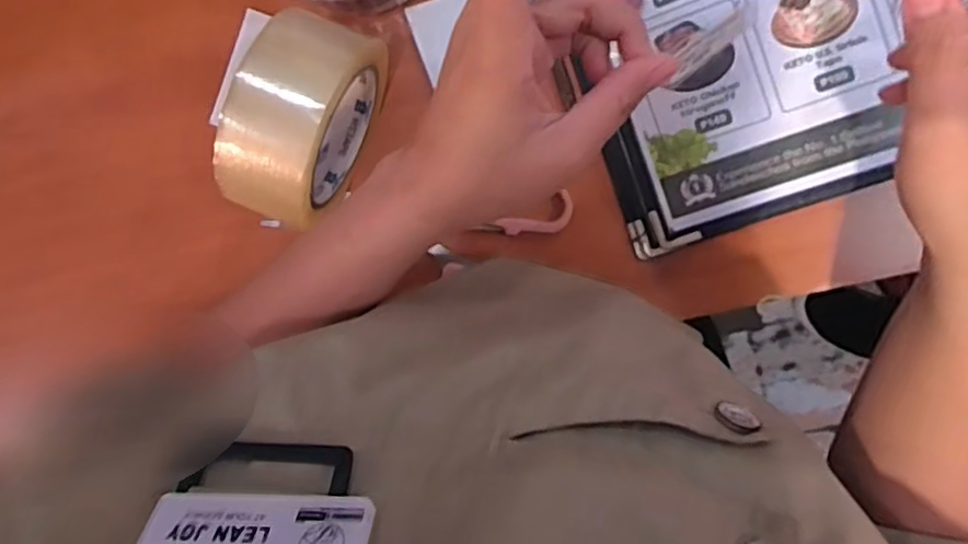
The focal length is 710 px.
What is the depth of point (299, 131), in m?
0.35
